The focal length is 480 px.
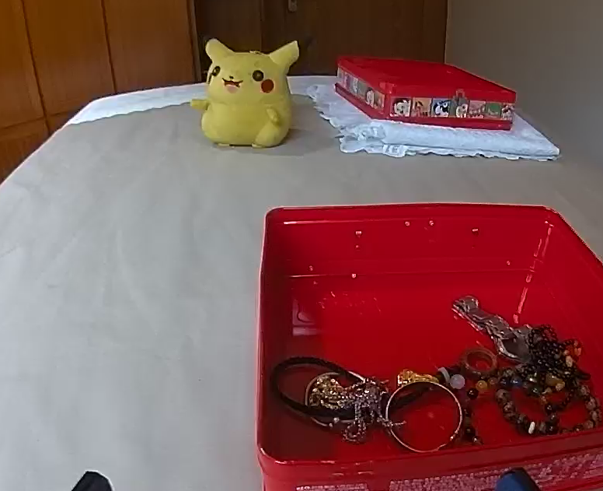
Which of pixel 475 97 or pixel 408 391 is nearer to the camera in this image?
pixel 408 391

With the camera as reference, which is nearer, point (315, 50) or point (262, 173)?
point (262, 173)

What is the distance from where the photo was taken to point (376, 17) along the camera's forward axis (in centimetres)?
246.3

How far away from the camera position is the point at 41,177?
64.4 centimetres

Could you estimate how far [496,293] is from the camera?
38.3cm

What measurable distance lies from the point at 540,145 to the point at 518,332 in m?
0.474

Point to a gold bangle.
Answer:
(425, 419)

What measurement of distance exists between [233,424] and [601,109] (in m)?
1.555

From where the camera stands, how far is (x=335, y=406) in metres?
0.281

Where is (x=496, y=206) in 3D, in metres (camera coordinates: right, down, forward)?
(0.161, -0.037, 0.376)

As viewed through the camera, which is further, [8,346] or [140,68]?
[140,68]

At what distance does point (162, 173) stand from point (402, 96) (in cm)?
35.2

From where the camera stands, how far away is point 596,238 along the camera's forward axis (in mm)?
467

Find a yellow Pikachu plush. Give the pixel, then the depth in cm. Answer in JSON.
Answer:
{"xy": [248, 96], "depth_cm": 60.7}

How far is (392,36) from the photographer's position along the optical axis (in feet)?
8.310

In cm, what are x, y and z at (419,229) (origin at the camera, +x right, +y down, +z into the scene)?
(9.6, -1.4, 38.4)

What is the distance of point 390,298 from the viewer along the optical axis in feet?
1.241

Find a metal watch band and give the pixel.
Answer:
(491,321)

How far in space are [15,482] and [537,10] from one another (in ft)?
6.717

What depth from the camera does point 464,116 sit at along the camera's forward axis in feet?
2.295
